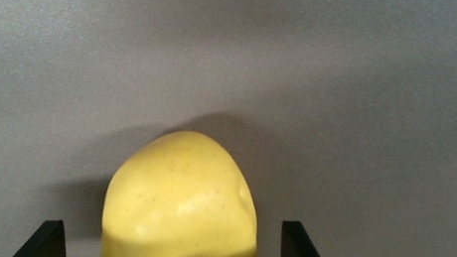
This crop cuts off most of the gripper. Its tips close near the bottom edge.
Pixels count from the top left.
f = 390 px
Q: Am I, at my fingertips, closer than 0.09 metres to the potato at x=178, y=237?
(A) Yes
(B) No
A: A
